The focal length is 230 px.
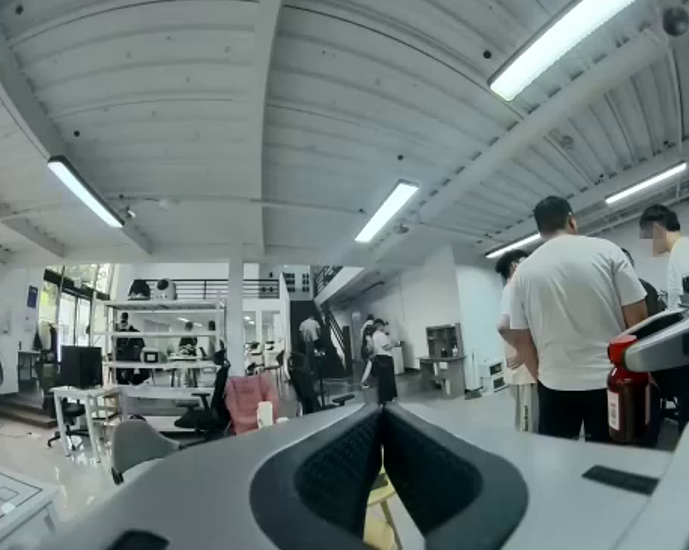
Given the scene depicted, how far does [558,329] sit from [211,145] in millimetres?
2681

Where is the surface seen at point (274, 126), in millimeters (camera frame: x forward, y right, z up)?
(1690, -593, 1203)

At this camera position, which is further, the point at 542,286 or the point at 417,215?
the point at 417,215

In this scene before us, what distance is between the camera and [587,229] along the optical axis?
2.823 m

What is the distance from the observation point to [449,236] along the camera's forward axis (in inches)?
149.72

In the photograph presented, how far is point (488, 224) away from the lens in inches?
132.05

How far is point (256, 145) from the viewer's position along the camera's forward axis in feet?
5.374

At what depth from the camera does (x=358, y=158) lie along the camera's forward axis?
6.823 feet

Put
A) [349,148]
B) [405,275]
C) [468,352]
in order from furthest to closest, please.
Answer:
[405,275] > [468,352] > [349,148]

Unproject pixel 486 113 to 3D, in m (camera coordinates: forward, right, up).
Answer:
(1.444, 1.114, 1.367)

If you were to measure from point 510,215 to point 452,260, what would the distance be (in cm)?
132.3

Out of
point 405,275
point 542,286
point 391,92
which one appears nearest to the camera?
point 542,286

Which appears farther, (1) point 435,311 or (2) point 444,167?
(1) point 435,311

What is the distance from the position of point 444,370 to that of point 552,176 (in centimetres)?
348.8

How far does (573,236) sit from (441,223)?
280.7 cm

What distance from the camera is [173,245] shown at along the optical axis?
3.467 metres

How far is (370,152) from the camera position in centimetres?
199.9

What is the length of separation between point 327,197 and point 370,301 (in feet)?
13.388

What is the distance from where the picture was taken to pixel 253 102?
4.236 ft

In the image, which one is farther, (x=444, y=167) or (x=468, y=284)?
(x=468, y=284)

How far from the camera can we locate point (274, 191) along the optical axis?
2.516 m

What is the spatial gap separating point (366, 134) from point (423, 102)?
0.539m

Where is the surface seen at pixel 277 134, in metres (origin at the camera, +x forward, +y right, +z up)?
(1.763, -0.584, 1.177)
